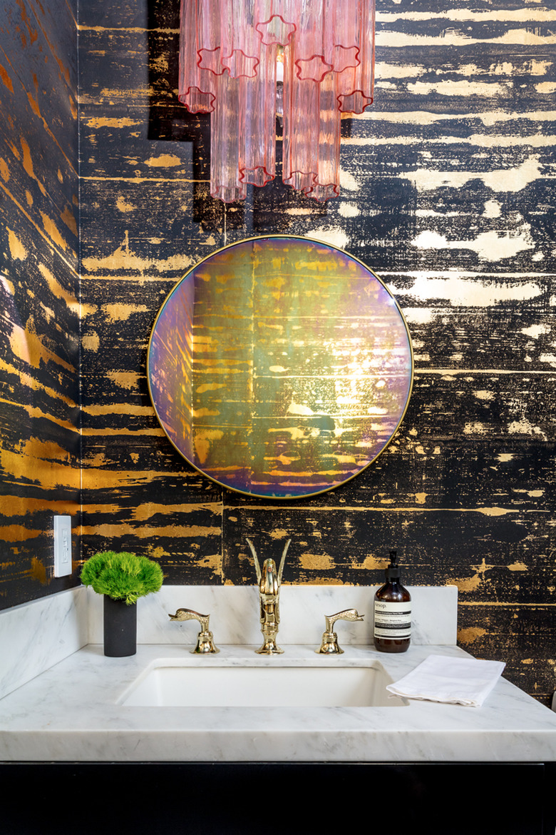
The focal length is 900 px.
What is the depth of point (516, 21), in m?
1.955
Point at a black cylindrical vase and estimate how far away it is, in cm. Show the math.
Position in the image: (119, 628)
Endpoints: (117, 600), (121, 657)
Apparent span = sqrt((121 - 117)^2 + (657 - 600)^2) = 57 px
True span: about 11.0 cm
Depth = focal length * true span / apparent span = 900 * 11.0 / 57 = 173.7 cm
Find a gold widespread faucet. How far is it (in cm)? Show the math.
Position in the image: (269, 599)
Endpoints: (269, 558), (269, 654)
Apparent span = 654 - 558 = 96 px
True span: about 19.1 cm
Depth = focal length * true span / apparent span = 900 * 19.1 / 96 = 179.1 cm
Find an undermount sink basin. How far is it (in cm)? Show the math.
Position in the image: (261, 686)
Endpoints: (132, 686), (404, 701)
Apparent span = sqrt((404 - 132)^2 + (701 - 686)^2) = 272 px
True span: about 52.6 cm
Depth = focal length * true span / apparent span = 900 * 52.6 / 272 = 174.0 cm
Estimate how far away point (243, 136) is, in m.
1.733
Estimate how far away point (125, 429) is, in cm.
191.0
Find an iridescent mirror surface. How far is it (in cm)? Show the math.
Position in the image: (280, 366)
Endpoints: (147, 358), (410, 373)
Apparent span = sqrt((410 - 147)^2 + (373 - 358)^2) = 263 px
True span: about 55.8 cm
Depth = focal length * true span / apparent span = 900 * 55.8 / 263 = 191.0 cm
